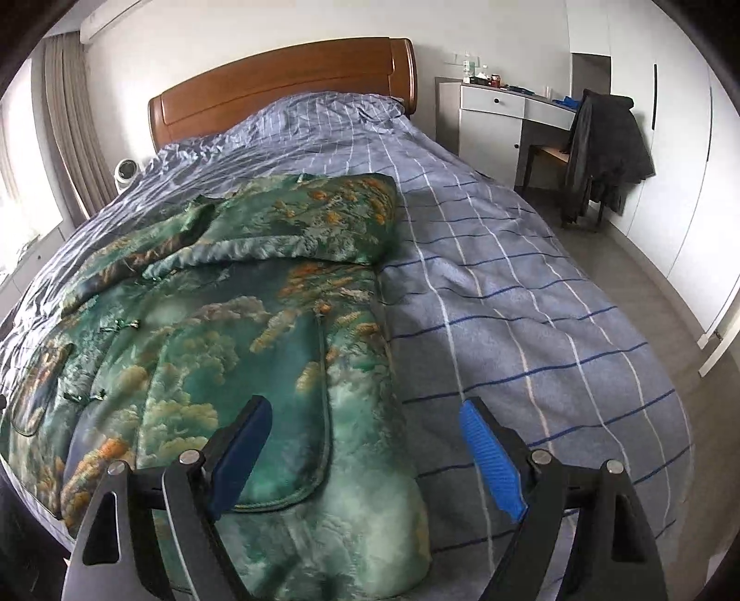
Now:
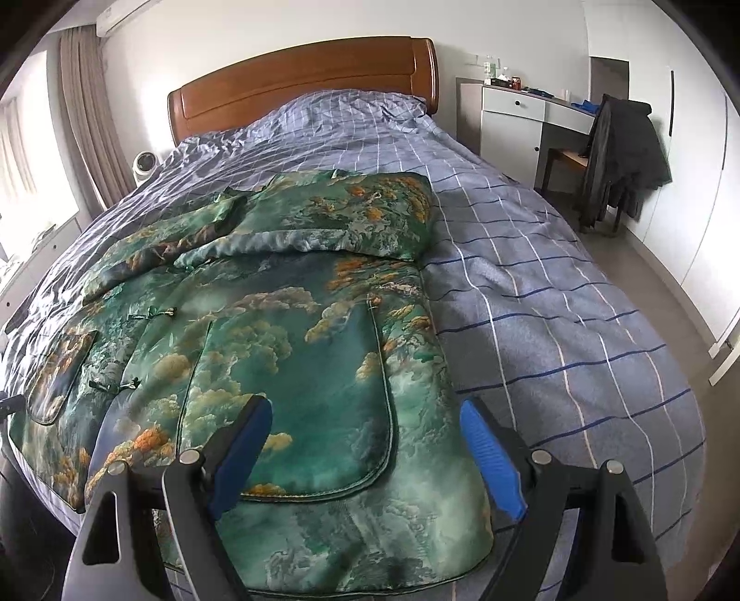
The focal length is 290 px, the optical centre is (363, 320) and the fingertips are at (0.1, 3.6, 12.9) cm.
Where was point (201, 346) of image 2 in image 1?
[158, 358]
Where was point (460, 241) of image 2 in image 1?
[424, 241]
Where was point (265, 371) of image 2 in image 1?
[212, 382]
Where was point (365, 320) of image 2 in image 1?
[310, 328]
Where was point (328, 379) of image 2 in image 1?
[270, 389]
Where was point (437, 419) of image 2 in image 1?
[373, 433]
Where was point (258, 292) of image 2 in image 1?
[214, 302]
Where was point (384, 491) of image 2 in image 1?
[318, 506]
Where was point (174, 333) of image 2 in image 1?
[136, 345]
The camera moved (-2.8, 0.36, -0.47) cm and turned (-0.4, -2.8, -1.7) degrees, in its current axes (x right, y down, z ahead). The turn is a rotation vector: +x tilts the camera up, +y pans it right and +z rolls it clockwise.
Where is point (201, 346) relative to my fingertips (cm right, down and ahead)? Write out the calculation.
Same point in image 1: (158, 358)
Lens distortion: too large to triangulate
Depth by eye ≈ 20.0 cm
Right of the camera ≈ -12.6 cm
Down from the camera ≈ 2.0 cm
Offset = (right, down, depth) - fingertips = (-12.6, 2.0, 20.0) - (0.1, 3.6, 12.9) = (-12.7, -1.6, 7.1) cm
Is that point where the fingertips would close? no
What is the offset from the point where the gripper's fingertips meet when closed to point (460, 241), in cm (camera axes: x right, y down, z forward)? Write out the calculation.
Same point in image 1: (424, 241)
Lens distortion: too large to triangulate
Depth by eye ≈ 32.5 cm
Right of the camera ≈ 11.7 cm
Down from the camera ≈ -9.6 cm
Offset = (right, down, depth) - fingertips = (11.7, -9.6, 32.5) - (0.1, 3.6, 12.9) = (11.6, -13.2, 19.6) cm
Is that point where the fingertips would close? no
